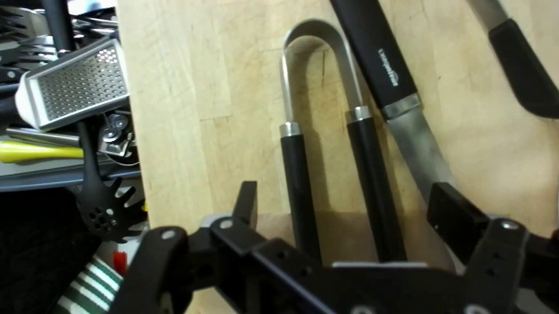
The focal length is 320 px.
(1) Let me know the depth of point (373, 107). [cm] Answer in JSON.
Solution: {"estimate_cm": 21.7}
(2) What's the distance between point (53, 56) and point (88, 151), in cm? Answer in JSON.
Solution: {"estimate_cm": 11.3}
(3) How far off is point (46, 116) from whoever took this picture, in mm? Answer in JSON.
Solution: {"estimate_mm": 358}
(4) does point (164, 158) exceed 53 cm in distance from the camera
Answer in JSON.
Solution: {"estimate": false}
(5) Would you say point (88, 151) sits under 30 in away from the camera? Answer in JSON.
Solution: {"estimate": true}
